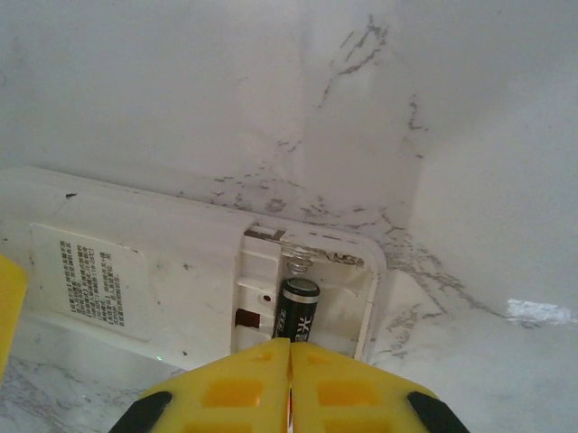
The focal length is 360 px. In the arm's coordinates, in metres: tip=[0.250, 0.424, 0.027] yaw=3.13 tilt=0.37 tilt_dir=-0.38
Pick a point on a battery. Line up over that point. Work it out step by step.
Battery: pixel (298, 299)
Where the gripper would land: (306, 328)
Gap right in the picture ~ 0.001 m
Gap up in the picture ~ 0.016 m
Picture right, in the arm's axes = (cos(yaw), sin(yaw)) = (cos(3.13), sin(3.13)) = (-1.000, 0.012)
Picture up, in the arm's axes = (-sin(yaw), cos(yaw)) = (-0.012, -1.000)
Move = gap right * picture right + gap up * picture up = 0.001 * (-1.000, 0.012) + 0.016 * (-0.012, -1.000) = (-0.001, -0.016) m
Target = tip + move = (0.250, 0.424) + (-0.001, -0.016) = (0.249, 0.408) m
Distance to move = sqrt((-0.001)**2 + (-0.016)**2) = 0.016 m
Lined up before the move (within 0.02 m)? 0.016 < 0.02, so yes
